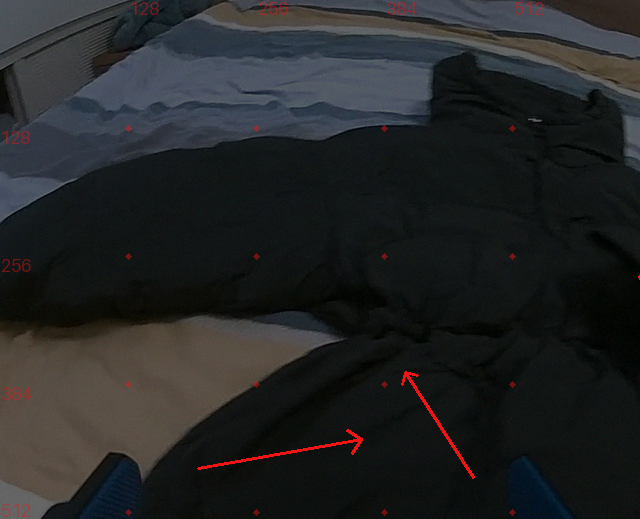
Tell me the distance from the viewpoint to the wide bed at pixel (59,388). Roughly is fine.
29 centimetres
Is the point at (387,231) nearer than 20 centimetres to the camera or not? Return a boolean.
false
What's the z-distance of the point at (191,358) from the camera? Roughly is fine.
30 centimetres
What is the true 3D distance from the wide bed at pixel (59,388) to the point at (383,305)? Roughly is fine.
25 centimetres
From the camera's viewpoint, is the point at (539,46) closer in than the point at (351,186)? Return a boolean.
false
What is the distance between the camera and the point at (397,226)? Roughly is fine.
35 centimetres
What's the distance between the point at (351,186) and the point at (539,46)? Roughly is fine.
122 centimetres
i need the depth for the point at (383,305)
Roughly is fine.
28 centimetres
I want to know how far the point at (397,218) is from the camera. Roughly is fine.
36 centimetres
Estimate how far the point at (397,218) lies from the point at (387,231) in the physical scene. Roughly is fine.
3 centimetres
